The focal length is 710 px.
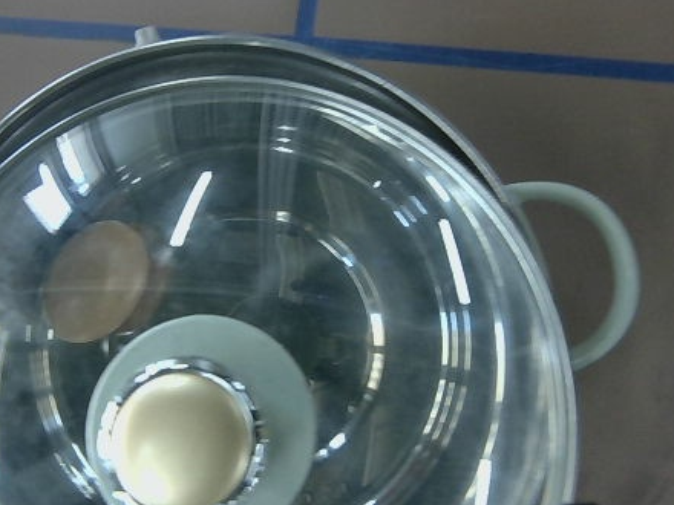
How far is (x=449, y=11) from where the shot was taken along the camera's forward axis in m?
0.385

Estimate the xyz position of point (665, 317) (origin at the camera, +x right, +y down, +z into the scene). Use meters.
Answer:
(0.170, 0.034, 0.380)

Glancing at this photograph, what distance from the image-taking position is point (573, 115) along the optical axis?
0.383 meters

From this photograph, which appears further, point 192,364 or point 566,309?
point 566,309

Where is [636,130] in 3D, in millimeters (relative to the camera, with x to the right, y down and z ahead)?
(156, -64, 382)

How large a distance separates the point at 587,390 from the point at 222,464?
245mm

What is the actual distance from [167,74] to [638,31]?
26.0 cm

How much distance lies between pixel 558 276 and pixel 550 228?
0.025 metres

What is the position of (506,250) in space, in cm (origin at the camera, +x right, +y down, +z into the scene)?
(5.8, -0.1, 25.0)

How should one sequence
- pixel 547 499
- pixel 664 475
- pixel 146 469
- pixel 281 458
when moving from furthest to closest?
pixel 664 475 → pixel 547 499 → pixel 281 458 → pixel 146 469

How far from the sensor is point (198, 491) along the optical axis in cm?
19.5

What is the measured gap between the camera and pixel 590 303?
0.380m

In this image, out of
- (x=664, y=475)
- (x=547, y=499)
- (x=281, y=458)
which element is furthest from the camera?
(x=664, y=475)

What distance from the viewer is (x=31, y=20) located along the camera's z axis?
38.9 cm

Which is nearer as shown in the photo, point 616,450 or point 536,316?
point 536,316

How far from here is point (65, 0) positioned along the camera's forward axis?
0.389 metres

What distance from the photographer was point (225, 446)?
0.647ft

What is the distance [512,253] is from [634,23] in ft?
0.670

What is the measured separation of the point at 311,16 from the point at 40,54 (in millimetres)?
153

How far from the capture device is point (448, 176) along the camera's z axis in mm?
253

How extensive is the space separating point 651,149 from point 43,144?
30.1 cm

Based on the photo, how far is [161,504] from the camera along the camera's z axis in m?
0.194

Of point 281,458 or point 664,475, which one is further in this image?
point 664,475
